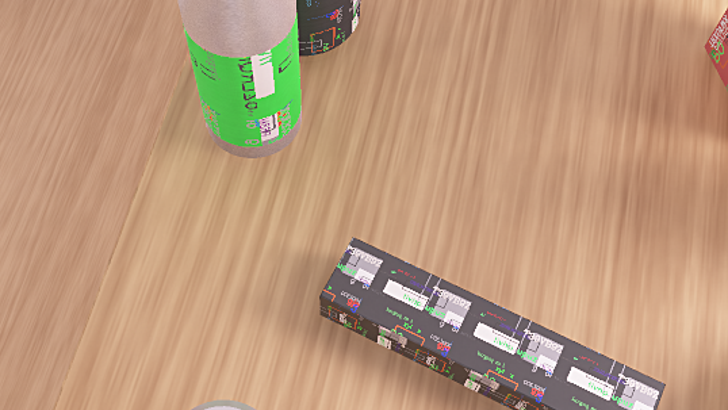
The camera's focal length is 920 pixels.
Prompt: depth of pixel (209, 107)
No need to be exact. Use a full sentence.
Response: Measured from the camera, pixel (209, 107) is 589 mm away.

Prompt: Work out how far pixel (491, 386) is from the camera's viewpoint. No need to be exact. Use a full sentence.
Response: The picture puts pixel (491, 386) at a depth of 537 mm.

Prompt: How far is the box near (493, 351) from where the picture was taken? No need to be exact. Use a full sentence.
Response: In this image, the depth of the box near (493, 351) is roughly 535 mm.

Prompt: Is pixel (16, 305) nearer the camera than the bottle near (241, 31) is? (yes/no)
Response: no

Prompt: Need depth of pixel (177, 280) from the camera. No need to be exact. Use a full sentence.
Response: The camera is separated from pixel (177, 280) by 585 mm.

